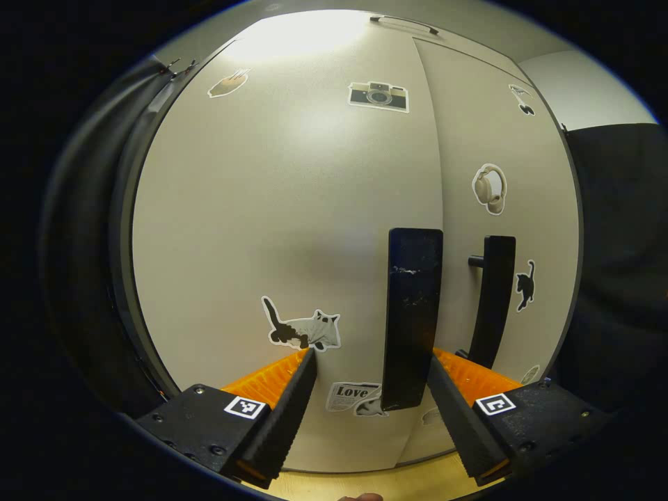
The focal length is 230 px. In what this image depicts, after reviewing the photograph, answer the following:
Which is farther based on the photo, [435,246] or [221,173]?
[221,173]

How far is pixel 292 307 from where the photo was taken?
139 mm

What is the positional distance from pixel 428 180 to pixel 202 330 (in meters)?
0.21

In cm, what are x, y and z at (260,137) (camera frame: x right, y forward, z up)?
(-5.5, 13.3, 9.0)

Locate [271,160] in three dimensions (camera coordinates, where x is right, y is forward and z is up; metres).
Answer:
(-0.043, 0.134, 0.068)

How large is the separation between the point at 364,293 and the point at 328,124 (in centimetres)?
13.5

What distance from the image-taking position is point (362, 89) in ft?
0.44

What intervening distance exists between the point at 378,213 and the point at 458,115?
138 millimetres

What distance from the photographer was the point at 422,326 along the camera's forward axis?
111 millimetres

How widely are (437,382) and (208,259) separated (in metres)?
0.17

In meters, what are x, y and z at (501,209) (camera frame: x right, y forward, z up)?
(0.140, 0.147, 0.042)

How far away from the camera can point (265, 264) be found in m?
0.14

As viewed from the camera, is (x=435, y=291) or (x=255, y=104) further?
(x=255, y=104)

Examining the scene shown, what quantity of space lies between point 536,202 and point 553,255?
0.07m

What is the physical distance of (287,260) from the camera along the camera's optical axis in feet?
0.45

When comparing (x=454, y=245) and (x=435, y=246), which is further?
(x=454, y=245)

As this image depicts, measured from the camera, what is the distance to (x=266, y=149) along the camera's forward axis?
13.4cm

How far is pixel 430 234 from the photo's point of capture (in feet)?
0.36

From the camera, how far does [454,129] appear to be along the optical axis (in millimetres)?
142

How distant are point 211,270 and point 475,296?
0.654 ft

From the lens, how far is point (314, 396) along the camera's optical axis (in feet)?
0.47
